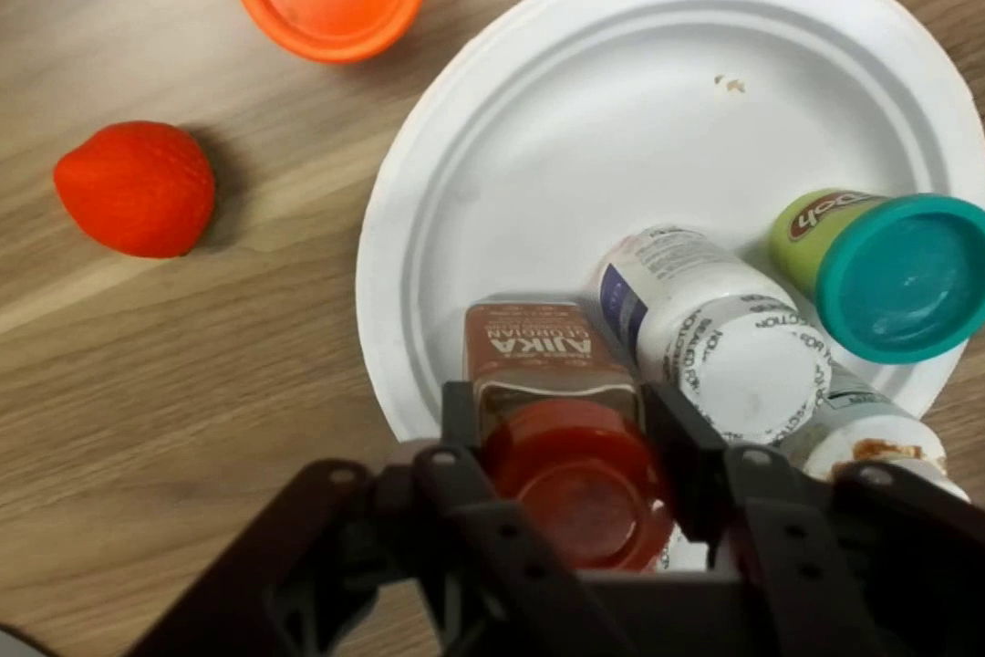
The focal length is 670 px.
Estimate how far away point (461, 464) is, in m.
0.12
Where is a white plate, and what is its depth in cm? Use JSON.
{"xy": [582, 163], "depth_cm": 23.5}
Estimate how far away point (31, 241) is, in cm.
24.9
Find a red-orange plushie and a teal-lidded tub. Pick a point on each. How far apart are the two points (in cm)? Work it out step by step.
Red-orange plushie: pixel (137, 189), depth: about 20.0 cm
Teal-lidded tub: pixel (911, 273), depth: about 19.7 cm
Gap across the image: about 23.0 cm
Depth gap = 20.0 - 19.7 = 0.3 cm
Distance = sqrt(gap across the image^2 + depth gap^2) = sqrt(23.0^2 + 0.3^2) = 23.0 cm
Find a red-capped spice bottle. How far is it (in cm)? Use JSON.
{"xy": [537, 341], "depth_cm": 19.0}
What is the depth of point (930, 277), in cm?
19.8
